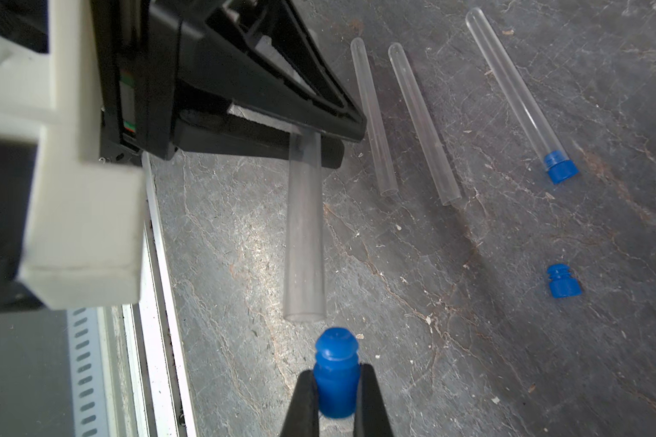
### In the gripper's frame, where vertically is the test tube at [562, 168] compared with the gripper's line of pointing in centimetres? Round it. Use signs: + is down.
-3

### Relative to my fingertips, how far to the side is the test tube at [562, 168] in centimetres? Round it. Count right as positive.
17

### How far does the hand have to reach forward to get level with the test tube at [562, 168] in centimetres? Round it.
14

